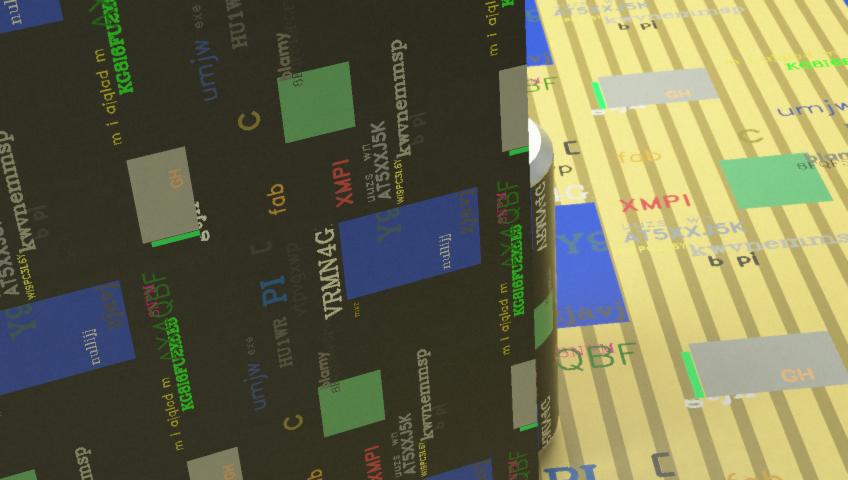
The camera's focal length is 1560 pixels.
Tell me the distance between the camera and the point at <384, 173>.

39.6cm.

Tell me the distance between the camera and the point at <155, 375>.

40.3cm.

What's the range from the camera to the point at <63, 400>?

39.7cm.

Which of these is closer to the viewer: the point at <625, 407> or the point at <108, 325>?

The point at <108, 325>.

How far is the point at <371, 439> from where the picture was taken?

44.2cm.

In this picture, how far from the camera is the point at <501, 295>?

43.2cm.

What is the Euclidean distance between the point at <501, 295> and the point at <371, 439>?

5.6cm.

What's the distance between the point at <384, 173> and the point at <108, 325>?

7.9cm.

